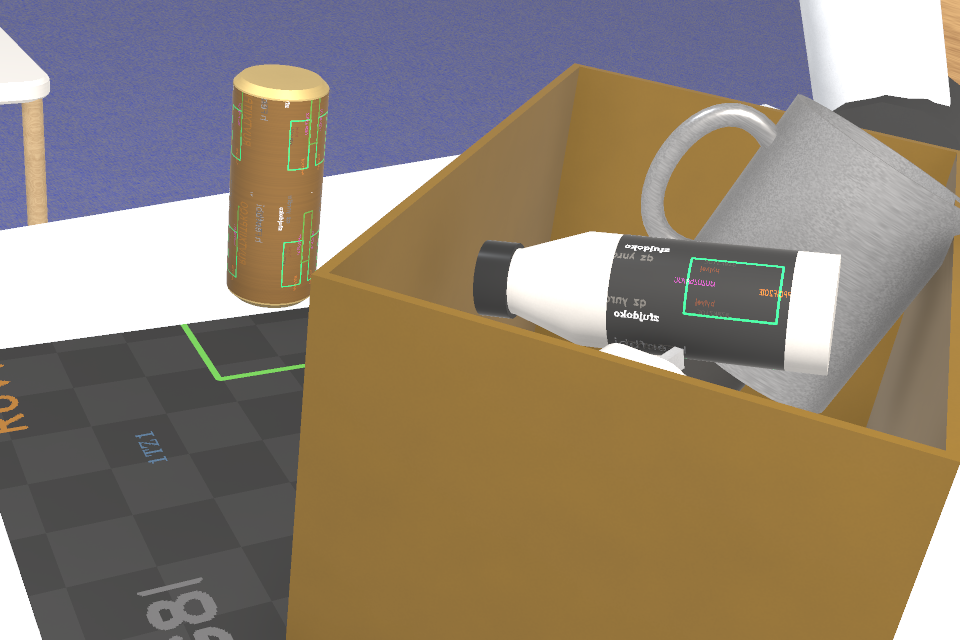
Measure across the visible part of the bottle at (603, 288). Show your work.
Physical size: about 13.4 cm
Endpoints: (474, 273), (834, 315)
Size in pixels = sqrt((834 - 474)^2 + (315 - 273)^2) = 362 px
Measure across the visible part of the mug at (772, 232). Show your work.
Physical size: about 12.1 cm
Endpoints: (659, 149), (894, 322)
Size in pixels = sqrt((894 - 659)^2 + (322 - 149)^2) = 292 px
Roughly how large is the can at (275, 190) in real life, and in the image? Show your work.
Physical size: about 14.0 cm
Endpoints: (269, 307), (282, 65)
Size in pixels = sqrt((282 - 269)^2 + (307 - 65)^2) = 242 px
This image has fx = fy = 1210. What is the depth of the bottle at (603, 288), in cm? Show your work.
Distance = focal length * physical size / size in pixels = 1210 * 13.4 / 362 = 44.8 cm
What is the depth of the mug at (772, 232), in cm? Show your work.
Distance = focal length * physical size / size in pixels = 1210 * 12.1 / 292 = 50.1 cm
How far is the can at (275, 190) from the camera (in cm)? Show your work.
Distance = focal length * physical size / size in pixels = 1210 * 14.0 / 242 = 70.0 cm
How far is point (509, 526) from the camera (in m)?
0.40
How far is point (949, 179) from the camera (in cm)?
58.6
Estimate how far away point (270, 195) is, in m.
0.68
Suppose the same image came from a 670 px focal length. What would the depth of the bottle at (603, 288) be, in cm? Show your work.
Distance = focal length * physical size / size in pixels = 670 * 13.4 / 362 = 24.8 cm
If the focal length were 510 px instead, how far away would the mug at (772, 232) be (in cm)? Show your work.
Distance = focal length * physical size / size in pixels = 510 * 12.1 / 292 = 21.1 cm
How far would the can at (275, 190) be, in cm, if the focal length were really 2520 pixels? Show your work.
Distance = focal length * physical size / size in pixels = 2520 * 14.0 / 242 = 145.8 cm
